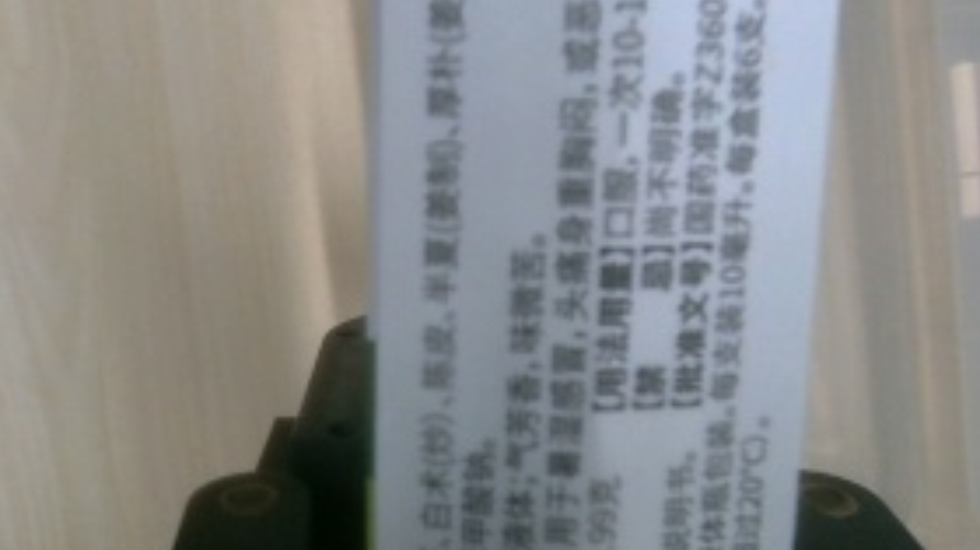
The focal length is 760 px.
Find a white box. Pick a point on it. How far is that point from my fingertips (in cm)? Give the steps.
Where the fingertips would meet: at (479, 366), depth: about 11.2 cm
White box: at (607, 236), depth: about 5.7 cm
Ahead = object depth - fingertip depth = 5.7 - 11.2 = -5.5 cm
Right of the fingertips: about 0.5 cm
Down from the fingertips: about -1.3 cm
Straight-line distance = sqrt(ahead^2 + right^2 + down^2) = sqrt((-5.5)^2 + 0.5^2 + (-1.3)^2) = 5.7 cm
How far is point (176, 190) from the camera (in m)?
0.277
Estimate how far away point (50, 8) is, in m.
0.264
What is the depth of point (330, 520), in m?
0.081
